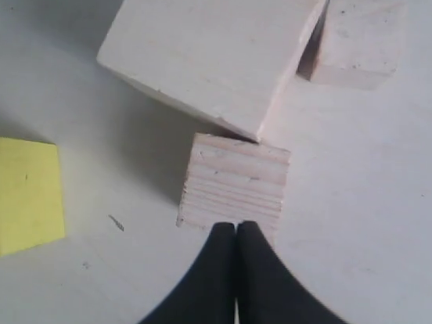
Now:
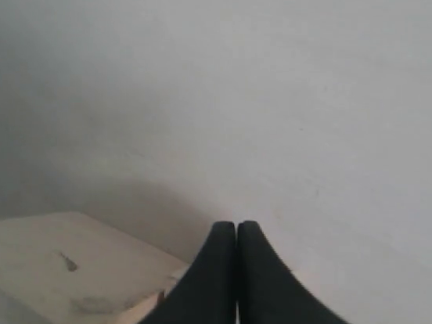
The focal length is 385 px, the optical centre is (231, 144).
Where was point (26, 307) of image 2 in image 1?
out of view
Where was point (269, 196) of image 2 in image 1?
out of view
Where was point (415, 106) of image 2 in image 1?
out of view
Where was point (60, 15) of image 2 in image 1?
out of view
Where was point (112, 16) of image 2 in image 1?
out of view
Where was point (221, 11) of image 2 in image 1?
out of view
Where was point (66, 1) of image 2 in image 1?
out of view
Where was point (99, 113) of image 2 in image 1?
out of view
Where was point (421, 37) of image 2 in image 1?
out of view
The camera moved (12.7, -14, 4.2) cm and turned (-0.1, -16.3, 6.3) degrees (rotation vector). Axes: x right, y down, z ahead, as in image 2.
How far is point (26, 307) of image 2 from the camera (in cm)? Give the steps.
In image 1: out of view, so can't triangulate
Depth ≈ 12.0 cm
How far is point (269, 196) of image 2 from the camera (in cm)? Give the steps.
In image 1: out of view, so can't triangulate
Depth ≈ 17.2 cm
